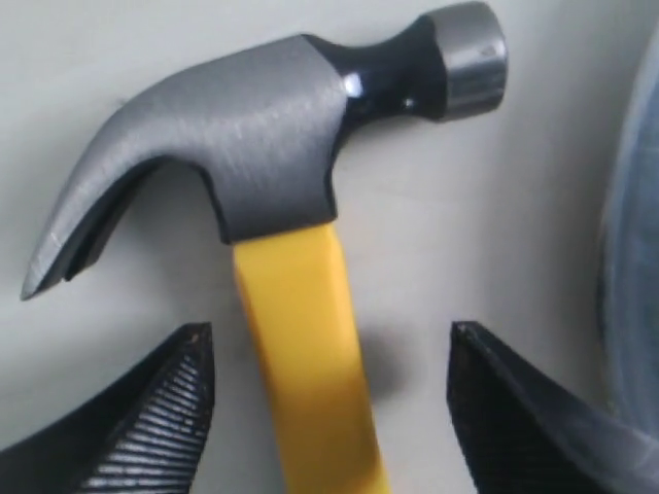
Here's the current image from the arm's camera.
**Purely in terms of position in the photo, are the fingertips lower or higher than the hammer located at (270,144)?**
In the photo, the fingertips appear lower than the hammer located at (270,144).

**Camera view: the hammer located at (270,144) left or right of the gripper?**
I'm going with left.

